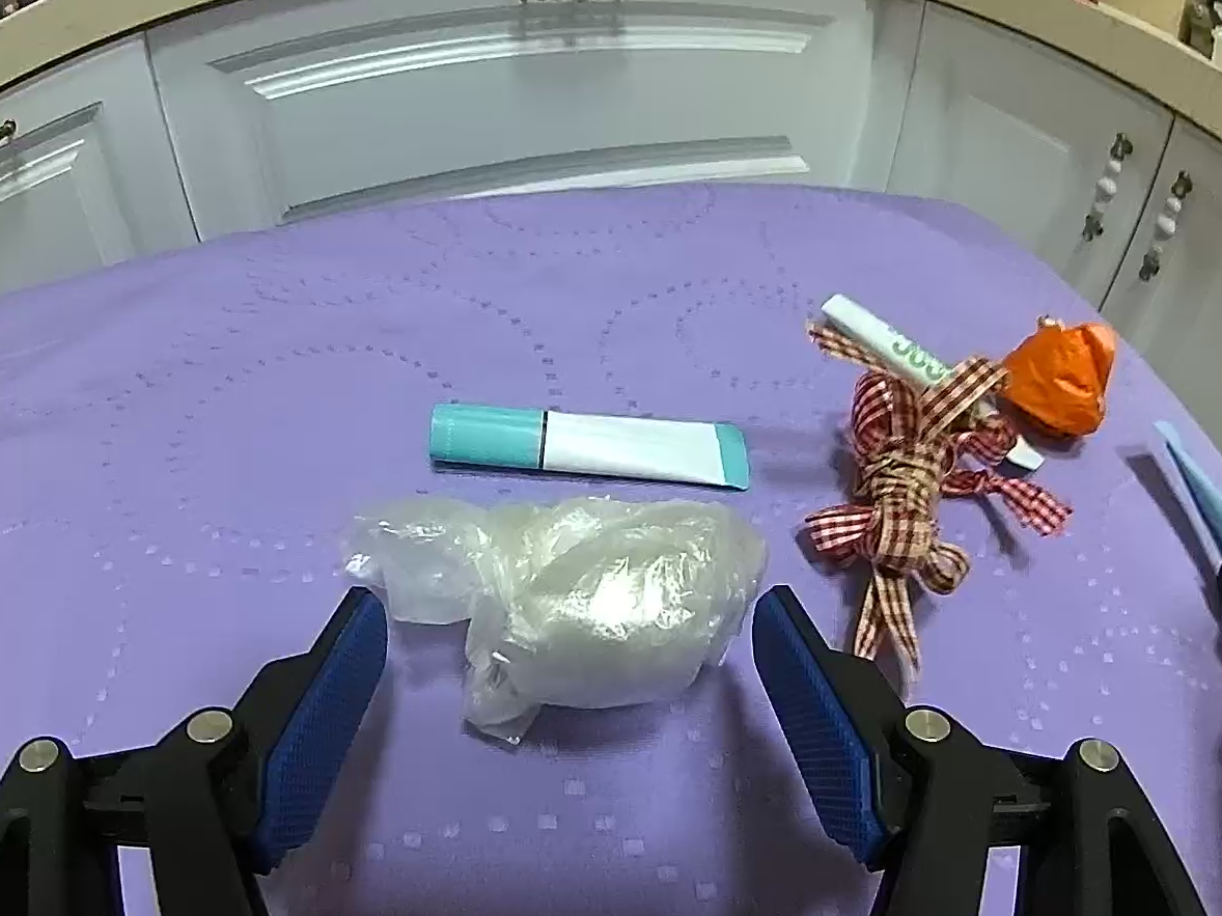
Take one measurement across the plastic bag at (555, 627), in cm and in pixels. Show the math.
Real size ~ 3.8 cm
Edge pixels: (555, 506), (556, 704)
Size in the image = sqrt((556 - 555)**2 + (704 - 506)**2) = 198 px
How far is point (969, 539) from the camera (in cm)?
16.1
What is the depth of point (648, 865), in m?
0.107
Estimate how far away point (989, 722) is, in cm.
12.3
